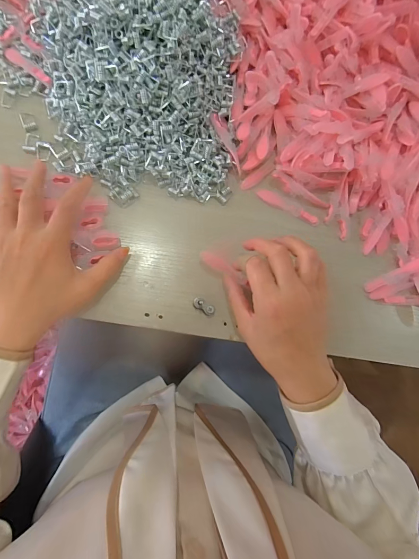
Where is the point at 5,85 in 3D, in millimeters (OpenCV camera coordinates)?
(-237, -226, 333)

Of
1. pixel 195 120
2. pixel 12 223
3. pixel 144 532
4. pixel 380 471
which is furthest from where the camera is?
pixel 195 120

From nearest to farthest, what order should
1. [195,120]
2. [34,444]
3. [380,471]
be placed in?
1. [380,471]
2. [195,120]
3. [34,444]

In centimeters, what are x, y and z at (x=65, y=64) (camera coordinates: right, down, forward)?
(-16.1, -24.1, 32.2)

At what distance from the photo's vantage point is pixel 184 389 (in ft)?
1.64

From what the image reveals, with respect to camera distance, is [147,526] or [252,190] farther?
[252,190]

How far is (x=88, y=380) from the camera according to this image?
473 mm

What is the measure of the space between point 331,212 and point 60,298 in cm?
31.2

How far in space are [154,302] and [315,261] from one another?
166 millimetres

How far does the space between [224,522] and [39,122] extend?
1.369 ft

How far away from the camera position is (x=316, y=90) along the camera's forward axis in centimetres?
36.9

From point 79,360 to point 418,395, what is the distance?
1.16 m

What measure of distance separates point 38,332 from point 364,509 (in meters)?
0.33

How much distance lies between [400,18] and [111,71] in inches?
13.88

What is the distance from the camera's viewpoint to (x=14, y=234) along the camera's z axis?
272 millimetres

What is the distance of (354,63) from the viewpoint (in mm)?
363

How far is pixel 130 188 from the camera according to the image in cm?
33.8

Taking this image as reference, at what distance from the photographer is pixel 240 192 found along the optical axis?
36.3 cm

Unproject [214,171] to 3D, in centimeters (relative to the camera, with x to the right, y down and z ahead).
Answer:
(0.6, -12.7, 35.0)

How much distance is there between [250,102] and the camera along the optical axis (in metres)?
0.35

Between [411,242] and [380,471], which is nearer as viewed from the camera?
[380,471]

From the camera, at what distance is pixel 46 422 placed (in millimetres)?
473

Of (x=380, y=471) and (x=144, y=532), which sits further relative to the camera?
(x=380, y=471)
